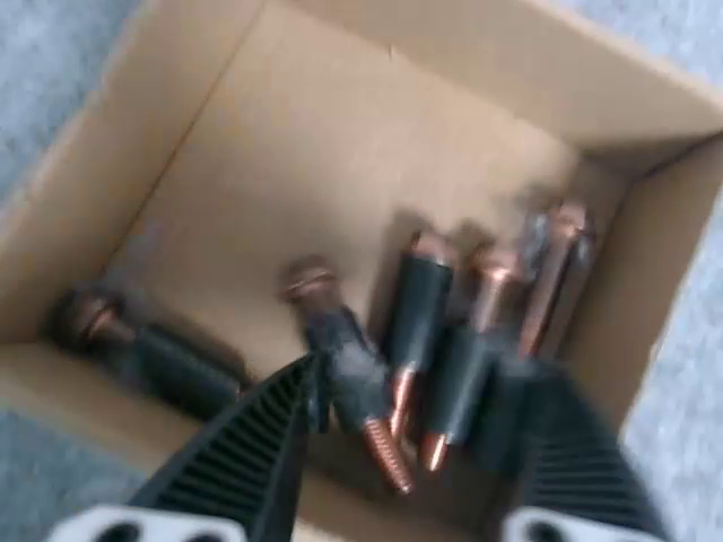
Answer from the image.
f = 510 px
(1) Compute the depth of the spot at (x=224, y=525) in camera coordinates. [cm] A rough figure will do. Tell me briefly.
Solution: The camera is separated from the spot at (x=224, y=525) by 7cm.
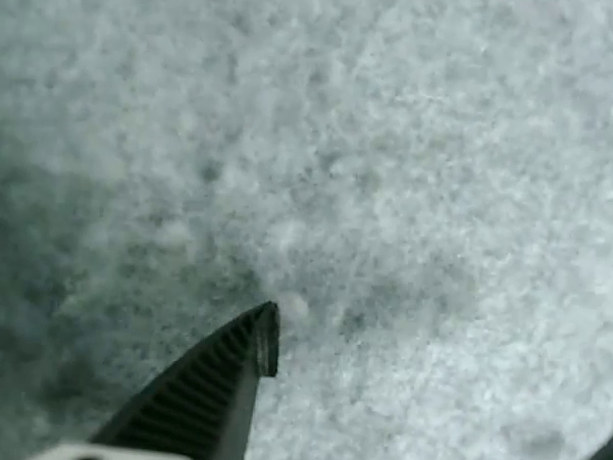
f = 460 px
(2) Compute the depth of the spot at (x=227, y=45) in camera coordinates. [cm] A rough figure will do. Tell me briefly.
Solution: The camera is separated from the spot at (x=227, y=45) by 12cm.
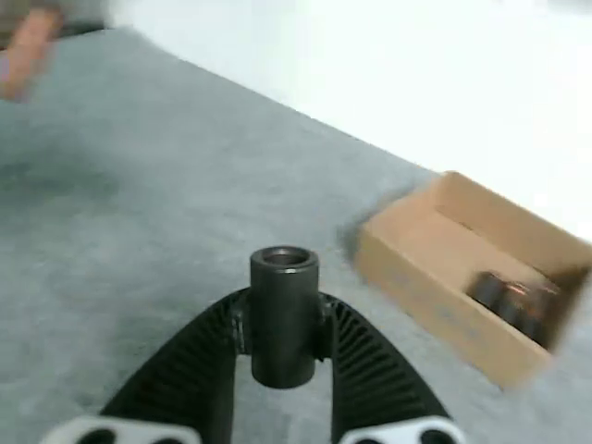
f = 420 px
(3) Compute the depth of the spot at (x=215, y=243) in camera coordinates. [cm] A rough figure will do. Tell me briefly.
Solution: The camera is separated from the spot at (x=215, y=243) by 36cm.
